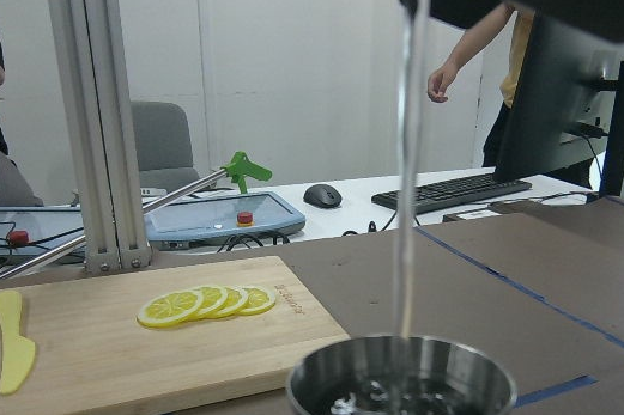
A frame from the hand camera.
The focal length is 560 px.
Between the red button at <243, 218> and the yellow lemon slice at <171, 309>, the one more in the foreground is the yellow lemon slice.
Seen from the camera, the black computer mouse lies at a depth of 128.1 centimeters.
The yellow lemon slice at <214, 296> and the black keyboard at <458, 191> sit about 94.3 centimeters from each other.
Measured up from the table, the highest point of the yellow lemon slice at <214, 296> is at 3.1 centimeters.
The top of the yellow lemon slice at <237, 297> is 2.8 centimeters above the table.
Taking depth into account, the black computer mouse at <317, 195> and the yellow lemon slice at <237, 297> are 78.7 centimeters apart.
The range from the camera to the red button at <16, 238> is 89.5 centimeters.
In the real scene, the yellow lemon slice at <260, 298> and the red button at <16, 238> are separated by 58.6 centimeters, point to point.
